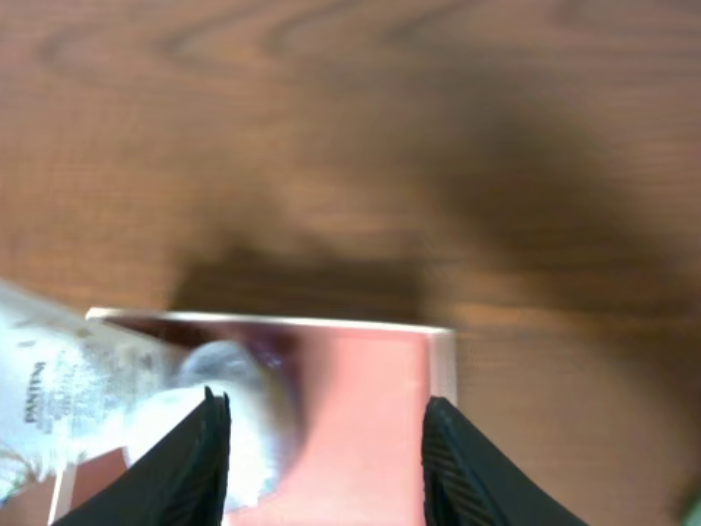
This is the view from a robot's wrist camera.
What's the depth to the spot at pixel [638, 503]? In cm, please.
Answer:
30.0
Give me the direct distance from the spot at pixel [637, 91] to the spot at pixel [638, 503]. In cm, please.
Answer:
29.1
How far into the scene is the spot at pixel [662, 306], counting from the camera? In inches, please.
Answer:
13.0
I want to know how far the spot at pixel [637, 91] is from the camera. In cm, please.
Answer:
37.0
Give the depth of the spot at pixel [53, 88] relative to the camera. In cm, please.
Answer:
39.1
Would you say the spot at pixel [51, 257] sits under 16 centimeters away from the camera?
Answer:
no
